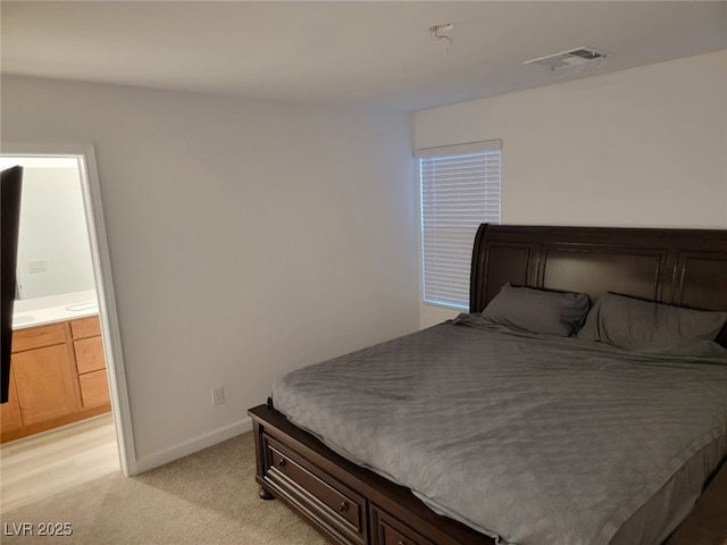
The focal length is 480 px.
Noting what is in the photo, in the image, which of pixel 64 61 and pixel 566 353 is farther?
pixel 566 353

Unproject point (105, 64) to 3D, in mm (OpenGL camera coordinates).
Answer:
(-1235, 996, -2287)

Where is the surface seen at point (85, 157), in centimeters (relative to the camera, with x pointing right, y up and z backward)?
(-154, 64, -265)

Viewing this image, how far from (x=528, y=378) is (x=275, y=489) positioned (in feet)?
4.77

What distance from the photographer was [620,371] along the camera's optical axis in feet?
8.14

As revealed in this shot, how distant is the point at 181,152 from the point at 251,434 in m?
1.99

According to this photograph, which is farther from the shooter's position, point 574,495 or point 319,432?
point 319,432

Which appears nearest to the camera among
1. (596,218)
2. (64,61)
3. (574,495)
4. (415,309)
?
(574,495)

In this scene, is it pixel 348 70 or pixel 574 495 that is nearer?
pixel 574 495

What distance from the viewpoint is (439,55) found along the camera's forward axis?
7.91ft

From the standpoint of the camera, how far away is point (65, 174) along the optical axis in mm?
3953

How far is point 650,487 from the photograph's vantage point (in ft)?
5.24

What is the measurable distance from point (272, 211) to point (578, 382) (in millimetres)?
2257

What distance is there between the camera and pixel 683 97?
277cm

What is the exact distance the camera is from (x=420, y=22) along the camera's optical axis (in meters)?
1.92

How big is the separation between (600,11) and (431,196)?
243 cm

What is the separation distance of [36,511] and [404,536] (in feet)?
7.16

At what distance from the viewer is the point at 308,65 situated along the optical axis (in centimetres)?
247

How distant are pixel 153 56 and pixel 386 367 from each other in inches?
77.2

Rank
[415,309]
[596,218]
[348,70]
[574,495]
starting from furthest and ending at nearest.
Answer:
[415,309] > [596,218] > [348,70] > [574,495]

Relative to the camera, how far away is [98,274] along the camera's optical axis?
2768 millimetres

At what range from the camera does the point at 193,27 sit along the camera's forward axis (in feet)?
6.07

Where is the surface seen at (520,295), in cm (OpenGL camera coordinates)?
(109, -16, -332)
